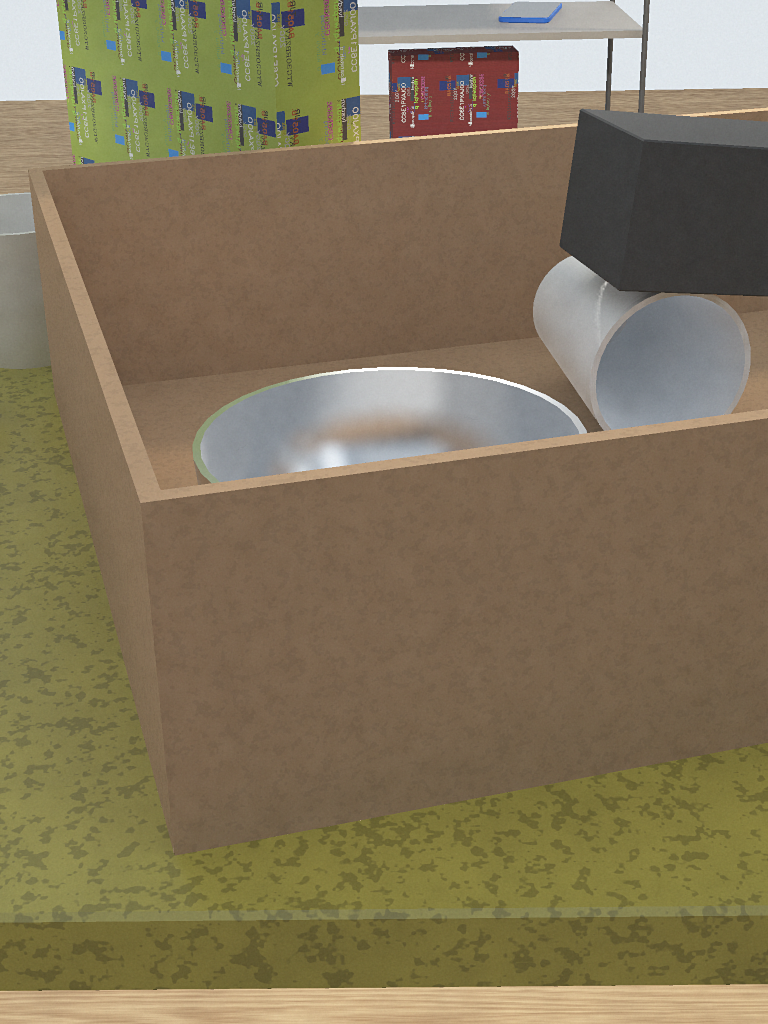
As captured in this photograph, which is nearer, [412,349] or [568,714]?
[568,714]

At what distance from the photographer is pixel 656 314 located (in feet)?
2.586

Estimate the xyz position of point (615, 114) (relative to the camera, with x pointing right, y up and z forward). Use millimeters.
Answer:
(106, 183, 717)

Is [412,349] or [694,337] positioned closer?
[694,337]

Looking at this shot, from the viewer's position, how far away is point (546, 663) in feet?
1.594

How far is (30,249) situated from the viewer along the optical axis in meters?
0.820

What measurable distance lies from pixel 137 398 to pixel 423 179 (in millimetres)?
190

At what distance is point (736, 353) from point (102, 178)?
12.69 inches

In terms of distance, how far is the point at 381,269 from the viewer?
838 mm

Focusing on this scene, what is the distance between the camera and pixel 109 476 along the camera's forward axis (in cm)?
52.3

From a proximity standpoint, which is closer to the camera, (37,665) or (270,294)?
(37,665)

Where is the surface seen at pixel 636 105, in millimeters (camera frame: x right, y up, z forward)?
(801, 1290, 4944)

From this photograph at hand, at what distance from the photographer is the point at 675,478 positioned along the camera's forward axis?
1.542ft

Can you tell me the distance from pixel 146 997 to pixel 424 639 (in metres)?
1.077

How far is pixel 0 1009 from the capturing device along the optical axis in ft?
4.684

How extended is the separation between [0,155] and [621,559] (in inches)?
169.40

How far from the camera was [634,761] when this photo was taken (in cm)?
51.3
